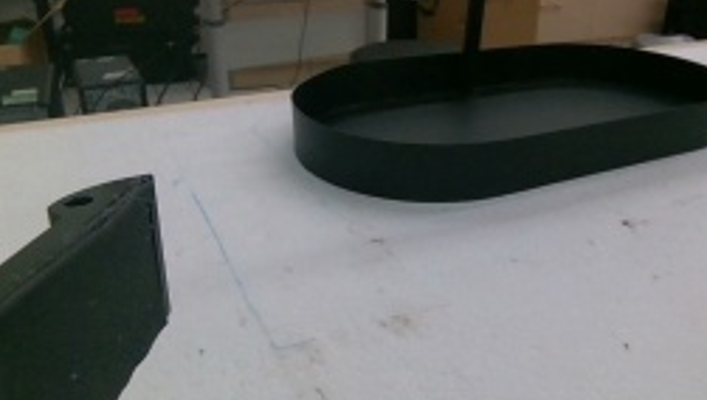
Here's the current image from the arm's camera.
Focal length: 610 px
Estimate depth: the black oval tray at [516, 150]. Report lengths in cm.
28.9 cm
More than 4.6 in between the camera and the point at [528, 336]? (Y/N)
Y
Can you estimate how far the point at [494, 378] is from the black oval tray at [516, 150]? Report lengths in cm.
13.2 cm
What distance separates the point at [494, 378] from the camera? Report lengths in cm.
18.9 cm
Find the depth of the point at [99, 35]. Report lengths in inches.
102.3 in
